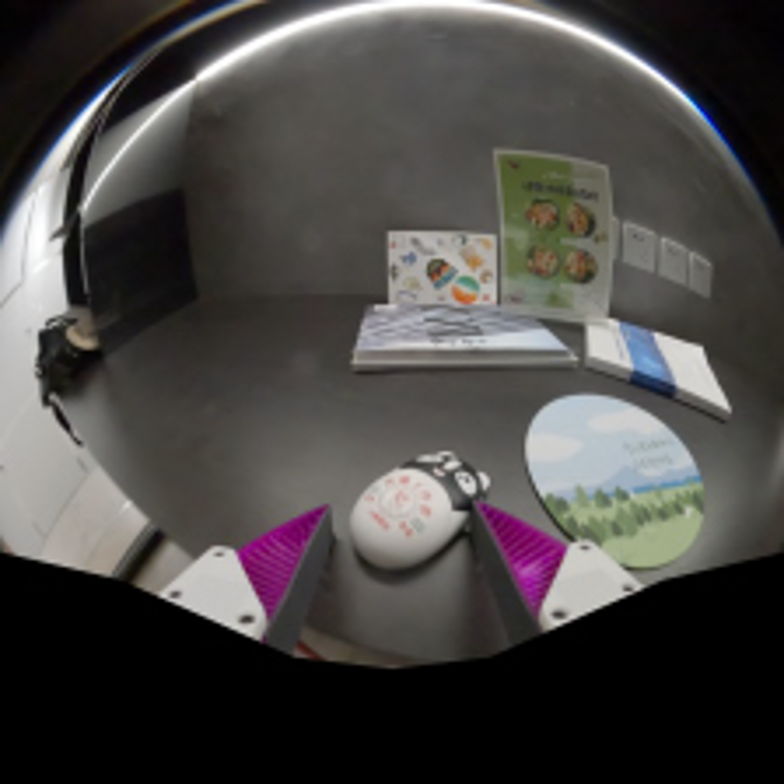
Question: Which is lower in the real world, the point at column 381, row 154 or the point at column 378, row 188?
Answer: point at column 378, row 188

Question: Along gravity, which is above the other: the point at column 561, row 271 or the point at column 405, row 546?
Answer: point at column 561, row 271

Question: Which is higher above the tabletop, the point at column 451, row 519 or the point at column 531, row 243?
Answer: point at column 531, row 243

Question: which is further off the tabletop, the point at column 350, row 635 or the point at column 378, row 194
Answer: point at column 378, row 194

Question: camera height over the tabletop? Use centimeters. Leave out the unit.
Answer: 18.3

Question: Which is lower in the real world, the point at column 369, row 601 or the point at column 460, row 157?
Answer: point at column 369, row 601

